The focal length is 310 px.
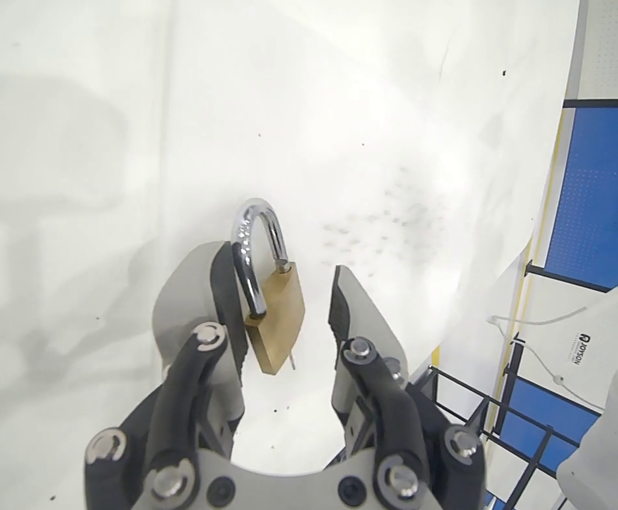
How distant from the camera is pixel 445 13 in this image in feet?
0.648

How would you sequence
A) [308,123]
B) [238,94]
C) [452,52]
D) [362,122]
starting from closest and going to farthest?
[238,94] → [308,123] → [362,122] → [452,52]

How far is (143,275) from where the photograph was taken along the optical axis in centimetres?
11.9

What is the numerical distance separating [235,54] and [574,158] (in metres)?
3.298

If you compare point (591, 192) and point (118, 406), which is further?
point (591, 192)

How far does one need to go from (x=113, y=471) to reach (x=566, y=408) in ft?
14.747

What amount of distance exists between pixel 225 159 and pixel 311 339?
0.402 ft

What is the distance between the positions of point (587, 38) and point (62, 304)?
3.192 m

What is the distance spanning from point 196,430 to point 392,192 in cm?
18.3

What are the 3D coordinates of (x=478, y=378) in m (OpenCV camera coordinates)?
(1.772, 1.284, 3.188)

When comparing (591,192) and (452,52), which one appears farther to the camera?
(591,192)

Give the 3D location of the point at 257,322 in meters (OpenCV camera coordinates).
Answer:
(-0.020, 0.026, 0.120)

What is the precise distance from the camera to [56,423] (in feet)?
0.365

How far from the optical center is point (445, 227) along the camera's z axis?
0.278m

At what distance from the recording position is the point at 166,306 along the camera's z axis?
97 mm

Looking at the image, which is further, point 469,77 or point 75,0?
point 469,77

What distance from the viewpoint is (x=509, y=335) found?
11.249ft

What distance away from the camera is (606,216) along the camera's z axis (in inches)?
98.14

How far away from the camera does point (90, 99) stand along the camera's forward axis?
0.094 metres

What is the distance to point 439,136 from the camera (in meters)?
0.231

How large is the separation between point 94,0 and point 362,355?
13.1 centimetres

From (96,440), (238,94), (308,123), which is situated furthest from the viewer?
(308,123)

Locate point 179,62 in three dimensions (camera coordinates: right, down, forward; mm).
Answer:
(-45, -67, 108)
